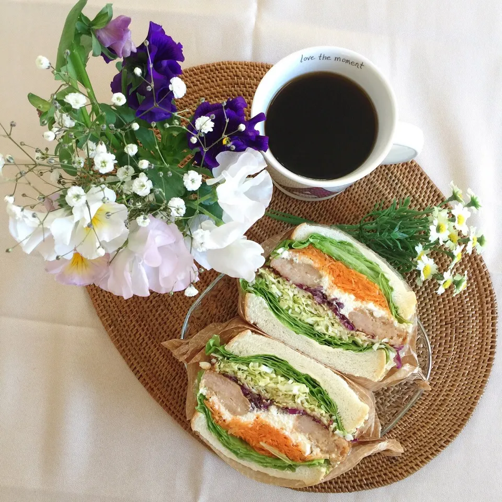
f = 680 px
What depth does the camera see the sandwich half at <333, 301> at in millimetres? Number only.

464

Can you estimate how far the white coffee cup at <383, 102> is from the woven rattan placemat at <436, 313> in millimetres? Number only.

161

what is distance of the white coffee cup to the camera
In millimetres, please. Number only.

420

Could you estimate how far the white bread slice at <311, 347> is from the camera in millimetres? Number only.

466

